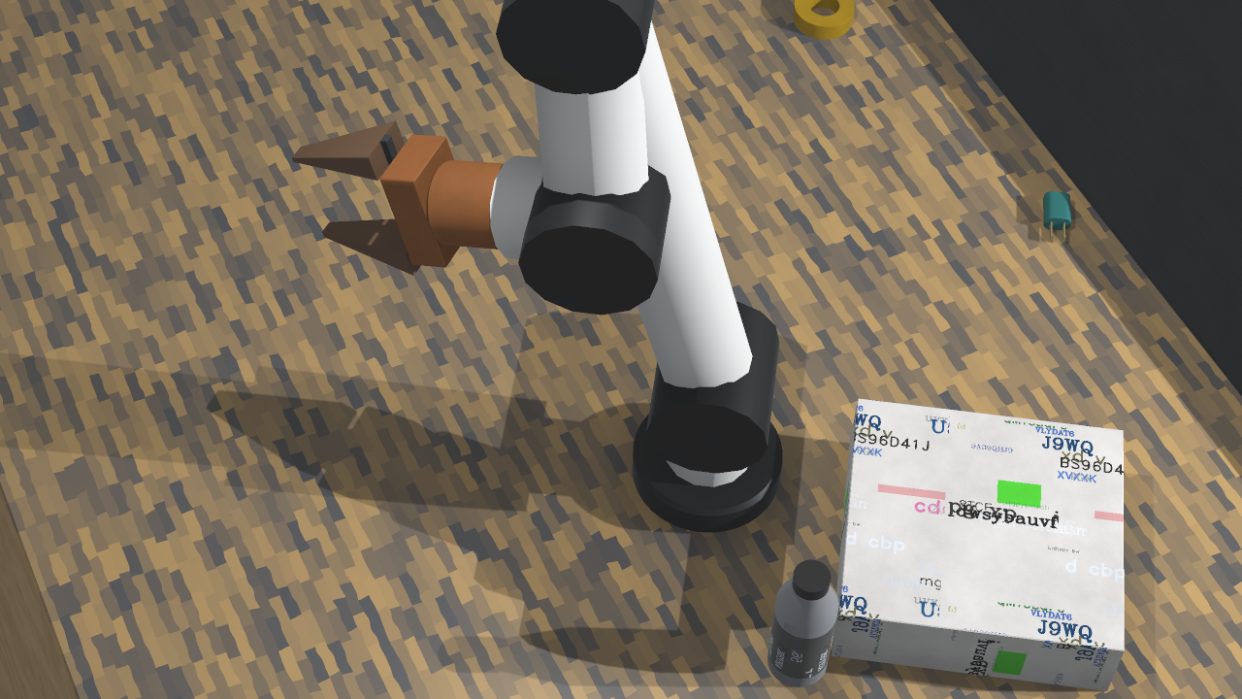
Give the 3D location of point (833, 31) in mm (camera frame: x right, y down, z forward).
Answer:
(221, -332, 2267)

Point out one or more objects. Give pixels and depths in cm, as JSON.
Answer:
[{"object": "bottle", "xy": [802, 625], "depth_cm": 174.3}]

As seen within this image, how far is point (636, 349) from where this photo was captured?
2.030 m

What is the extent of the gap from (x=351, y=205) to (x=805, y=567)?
653 mm

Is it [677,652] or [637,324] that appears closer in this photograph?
[677,652]

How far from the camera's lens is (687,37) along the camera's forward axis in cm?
227.3

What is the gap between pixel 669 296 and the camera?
1692 millimetres

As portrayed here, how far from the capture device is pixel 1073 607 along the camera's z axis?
1792 millimetres

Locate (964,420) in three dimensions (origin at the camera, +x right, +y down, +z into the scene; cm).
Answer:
(30.1, 6.2, 190.2)

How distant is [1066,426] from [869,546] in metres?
0.219

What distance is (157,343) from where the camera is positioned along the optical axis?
202.4 cm

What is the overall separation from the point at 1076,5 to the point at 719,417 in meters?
1.054

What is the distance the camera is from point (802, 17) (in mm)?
2267

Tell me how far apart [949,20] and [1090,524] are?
1.230m

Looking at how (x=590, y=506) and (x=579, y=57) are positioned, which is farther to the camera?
(x=590, y=506)

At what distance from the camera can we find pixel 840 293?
2.074 meters

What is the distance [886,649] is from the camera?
1818mm

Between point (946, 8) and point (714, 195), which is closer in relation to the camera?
point (714, 195)
